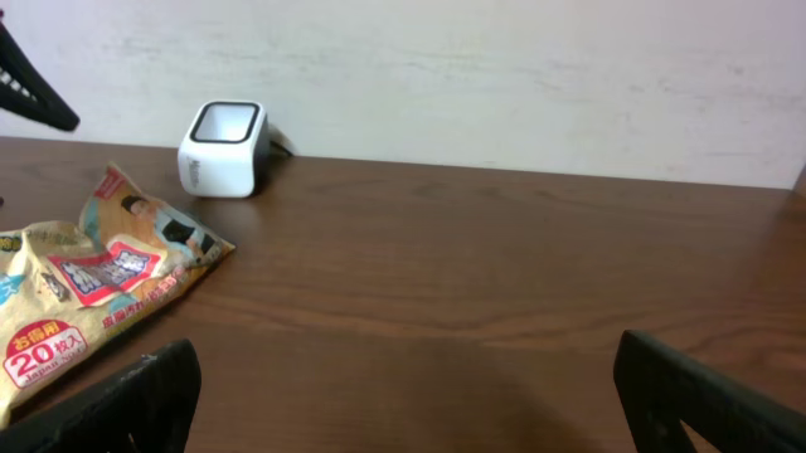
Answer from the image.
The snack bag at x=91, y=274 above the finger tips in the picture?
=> yes
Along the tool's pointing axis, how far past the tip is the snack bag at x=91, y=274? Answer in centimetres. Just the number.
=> 18.5
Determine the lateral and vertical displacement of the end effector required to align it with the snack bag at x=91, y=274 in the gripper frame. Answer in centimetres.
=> left 23.1 / down 8.8
